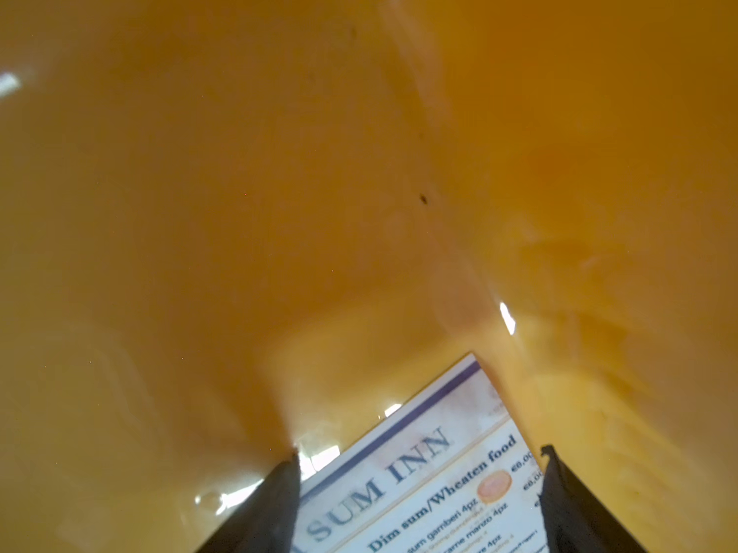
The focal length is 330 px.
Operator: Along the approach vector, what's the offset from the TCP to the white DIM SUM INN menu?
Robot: 8 millimetres
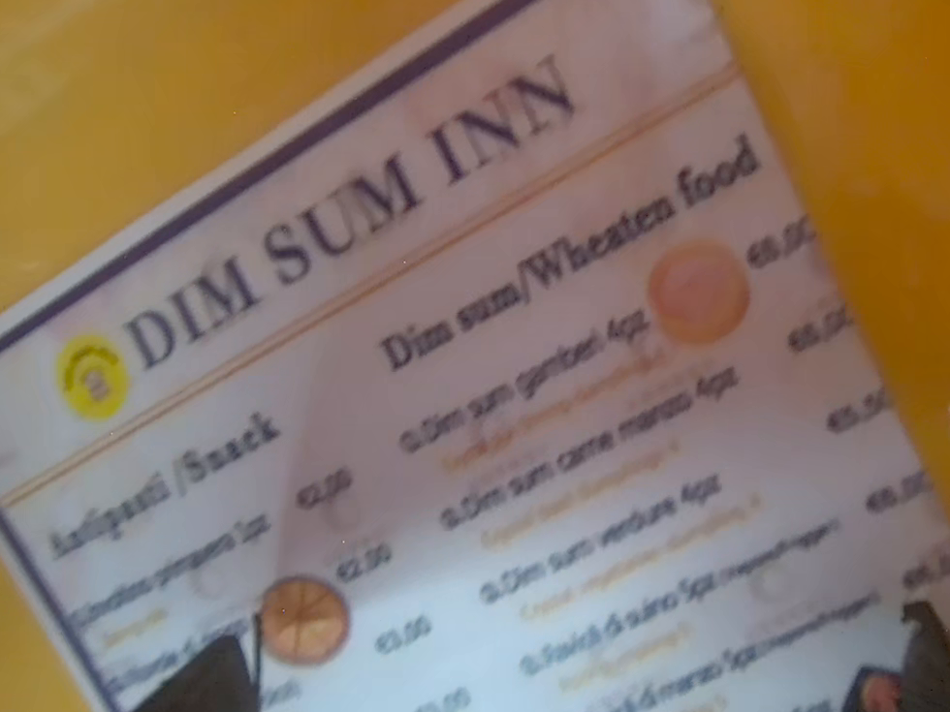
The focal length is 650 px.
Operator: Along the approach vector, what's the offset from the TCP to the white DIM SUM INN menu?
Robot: 16 millimetres
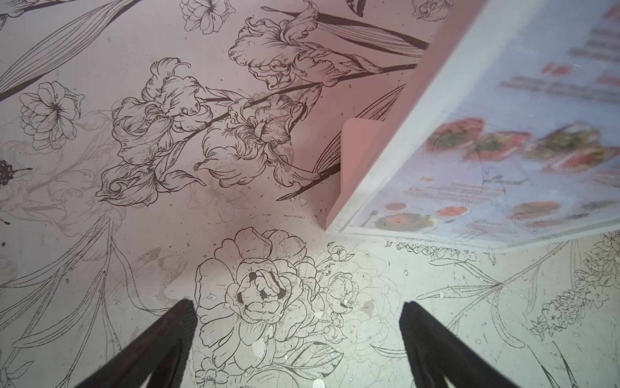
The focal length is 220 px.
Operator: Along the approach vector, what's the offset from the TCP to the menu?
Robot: 25 millimetres
